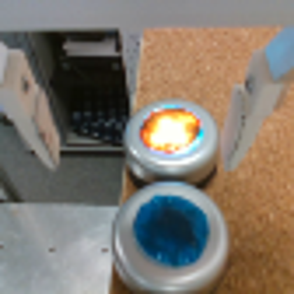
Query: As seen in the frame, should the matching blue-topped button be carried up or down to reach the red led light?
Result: up
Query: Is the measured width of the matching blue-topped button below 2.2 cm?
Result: no
